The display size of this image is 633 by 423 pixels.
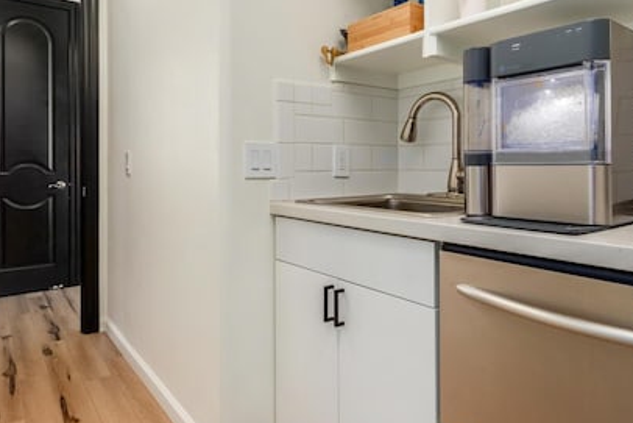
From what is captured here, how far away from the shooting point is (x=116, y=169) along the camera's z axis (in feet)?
9.02

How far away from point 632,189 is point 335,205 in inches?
31.9

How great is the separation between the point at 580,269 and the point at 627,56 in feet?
1.58

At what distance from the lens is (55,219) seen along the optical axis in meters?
3.97

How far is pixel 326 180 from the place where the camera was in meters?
1.75

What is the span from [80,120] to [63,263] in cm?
162

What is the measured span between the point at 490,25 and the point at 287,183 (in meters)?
0.82

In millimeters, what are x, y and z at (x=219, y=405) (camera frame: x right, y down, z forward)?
(-311, 616, 1593)

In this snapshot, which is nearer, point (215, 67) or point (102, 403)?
point (215, 67)

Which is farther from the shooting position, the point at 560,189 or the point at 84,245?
the point at 84,245

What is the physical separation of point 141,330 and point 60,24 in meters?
2.82

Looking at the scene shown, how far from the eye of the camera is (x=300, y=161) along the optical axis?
5.50 feet

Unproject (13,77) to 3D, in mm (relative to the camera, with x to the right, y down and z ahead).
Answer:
(-2334, -1045, 3637)

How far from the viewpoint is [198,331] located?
68.2 inches

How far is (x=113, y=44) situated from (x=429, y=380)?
2.57 metres

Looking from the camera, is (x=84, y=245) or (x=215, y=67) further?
(x=84, y=245)

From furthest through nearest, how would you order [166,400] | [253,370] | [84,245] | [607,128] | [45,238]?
[45,238] > [84,245] > [166,400] > [253,370] > [607,128]

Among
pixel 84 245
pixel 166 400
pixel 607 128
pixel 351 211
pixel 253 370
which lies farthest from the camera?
pixel 84 245

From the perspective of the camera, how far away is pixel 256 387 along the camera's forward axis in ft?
5.42

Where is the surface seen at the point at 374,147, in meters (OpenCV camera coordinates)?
(0.24, -0.26, 1.88)

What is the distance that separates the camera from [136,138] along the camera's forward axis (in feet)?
7.79

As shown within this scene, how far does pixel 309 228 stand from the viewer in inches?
57.5

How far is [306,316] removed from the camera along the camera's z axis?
1.51 meters
